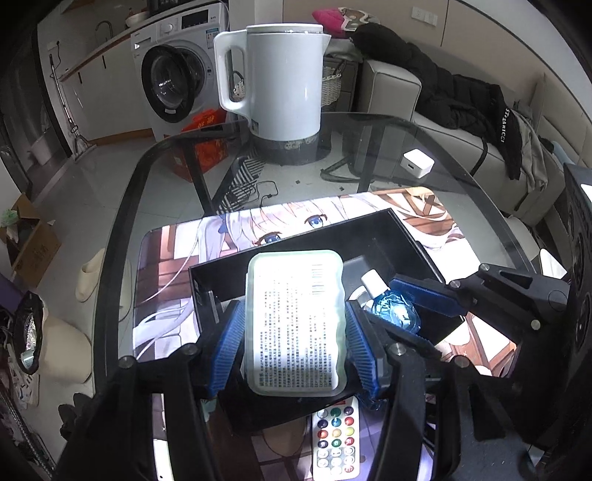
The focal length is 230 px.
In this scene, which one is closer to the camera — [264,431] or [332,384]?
[332,384]

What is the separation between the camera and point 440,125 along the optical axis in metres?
0.717

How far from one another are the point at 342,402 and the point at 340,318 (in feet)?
0.354

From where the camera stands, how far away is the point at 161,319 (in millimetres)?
198

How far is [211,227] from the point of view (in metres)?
0.266

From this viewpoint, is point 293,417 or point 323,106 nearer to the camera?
point 293,417

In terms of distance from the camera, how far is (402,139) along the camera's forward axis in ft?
1.407

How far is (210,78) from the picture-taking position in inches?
34.12

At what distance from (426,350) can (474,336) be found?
0.180m

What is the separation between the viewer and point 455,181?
353 millimetres

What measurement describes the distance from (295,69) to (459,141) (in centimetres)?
82.4

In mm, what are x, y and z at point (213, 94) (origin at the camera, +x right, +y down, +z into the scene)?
(-424, -789, 941)

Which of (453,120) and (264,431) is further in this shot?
(453,120)

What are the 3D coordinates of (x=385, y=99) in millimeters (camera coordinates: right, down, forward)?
(333, -537, 660)

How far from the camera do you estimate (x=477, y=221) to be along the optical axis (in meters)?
0.293

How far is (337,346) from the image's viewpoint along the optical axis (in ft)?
0.341

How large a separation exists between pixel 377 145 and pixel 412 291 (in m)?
0.358

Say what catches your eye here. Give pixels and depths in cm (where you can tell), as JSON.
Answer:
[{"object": "pale green box", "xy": [296, 322], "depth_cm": 11.1}, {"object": "glass desk", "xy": [370, 126]}, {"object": "black tray", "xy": [407, 237], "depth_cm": 17.4}]
